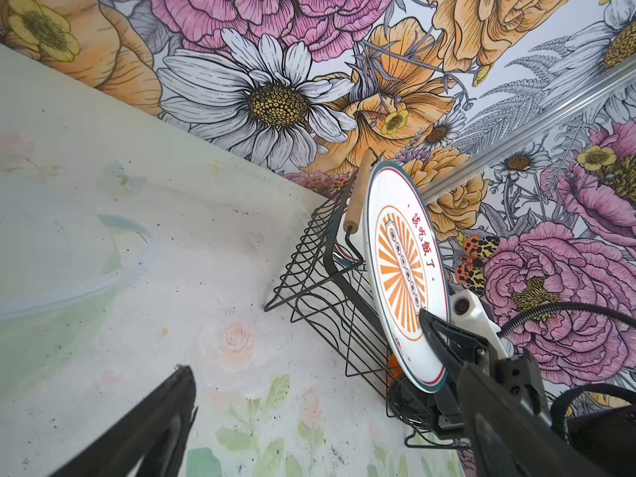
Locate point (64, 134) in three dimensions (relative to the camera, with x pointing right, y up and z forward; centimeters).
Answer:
(-29.5, 11.4, 32.1)

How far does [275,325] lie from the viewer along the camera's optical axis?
1.380 ft

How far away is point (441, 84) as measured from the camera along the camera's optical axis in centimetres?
50.9

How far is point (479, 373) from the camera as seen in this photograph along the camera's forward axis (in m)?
0.088

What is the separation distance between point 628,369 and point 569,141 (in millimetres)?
489

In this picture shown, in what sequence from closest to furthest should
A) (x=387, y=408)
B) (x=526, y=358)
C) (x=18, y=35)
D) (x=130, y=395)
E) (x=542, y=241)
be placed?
(x=526, y=358) → (x=130, y=395) → (x=18, y=35) → (x=387, y=408) → (x=542, y=241)

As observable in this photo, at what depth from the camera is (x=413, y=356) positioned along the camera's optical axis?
0.208 m

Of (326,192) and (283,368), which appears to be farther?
(326,192)

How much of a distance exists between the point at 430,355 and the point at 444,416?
0.066 m

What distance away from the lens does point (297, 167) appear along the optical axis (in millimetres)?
615

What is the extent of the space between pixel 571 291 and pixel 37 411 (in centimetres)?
89.3

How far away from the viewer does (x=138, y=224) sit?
33.8cm

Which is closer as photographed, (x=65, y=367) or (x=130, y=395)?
(x=65, y=367)

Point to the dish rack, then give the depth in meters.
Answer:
(311, 268), 0.538 meters

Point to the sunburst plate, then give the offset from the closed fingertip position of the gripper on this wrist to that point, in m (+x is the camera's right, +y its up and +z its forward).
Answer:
(405,280), offset (0.075, 0.013, 0.143)

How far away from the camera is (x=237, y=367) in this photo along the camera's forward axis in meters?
0.350

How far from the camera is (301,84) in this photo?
0.440 m

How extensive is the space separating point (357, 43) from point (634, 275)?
0.714 metres

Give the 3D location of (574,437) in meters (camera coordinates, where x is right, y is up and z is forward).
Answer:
(0.217, -0.157, 0.223)
